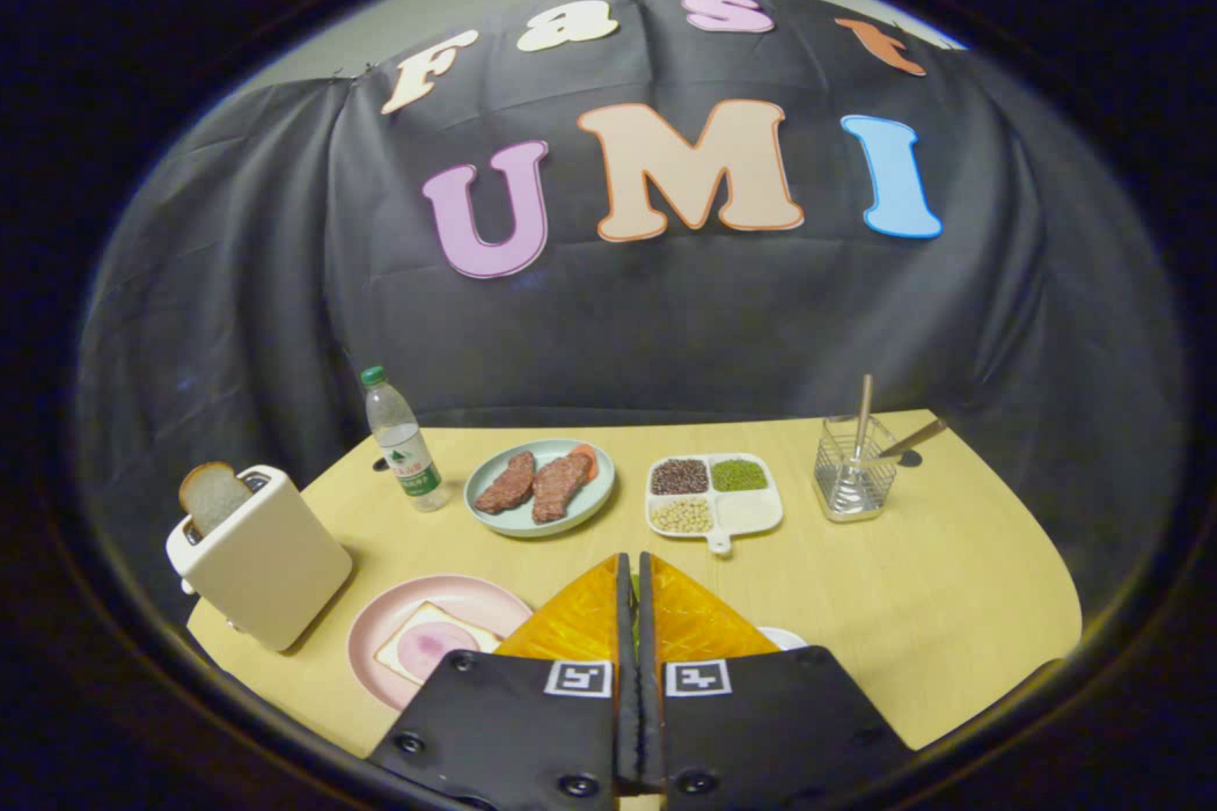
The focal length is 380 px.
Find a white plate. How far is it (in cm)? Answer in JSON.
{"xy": [747, 511], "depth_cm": 42.4}
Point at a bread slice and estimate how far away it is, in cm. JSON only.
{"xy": [427, 615], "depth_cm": 27.7}
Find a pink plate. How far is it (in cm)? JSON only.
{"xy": [469, 598], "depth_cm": 31.6}
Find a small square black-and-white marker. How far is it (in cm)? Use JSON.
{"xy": [577, 676], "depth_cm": 6.3}
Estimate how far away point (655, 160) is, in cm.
54.4
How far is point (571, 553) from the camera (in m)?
0.407
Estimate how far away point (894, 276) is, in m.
0.565
